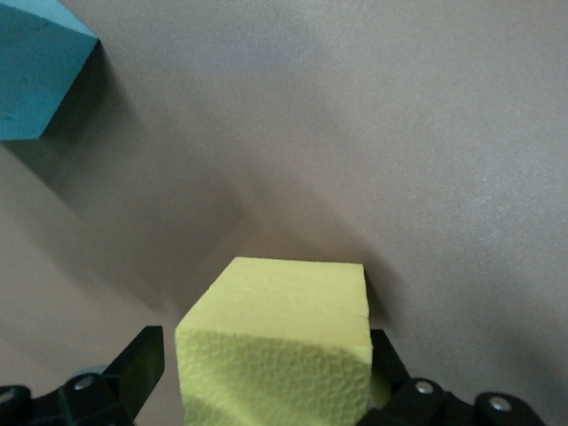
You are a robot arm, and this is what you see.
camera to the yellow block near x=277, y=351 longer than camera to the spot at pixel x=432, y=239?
No.
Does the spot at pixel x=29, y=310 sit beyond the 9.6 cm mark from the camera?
Yes.
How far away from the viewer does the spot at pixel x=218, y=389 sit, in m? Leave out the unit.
0.102
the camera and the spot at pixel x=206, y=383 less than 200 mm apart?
Yes.
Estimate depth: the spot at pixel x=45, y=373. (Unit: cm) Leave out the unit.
20.3
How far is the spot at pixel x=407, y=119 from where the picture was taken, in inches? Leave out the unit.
5.4
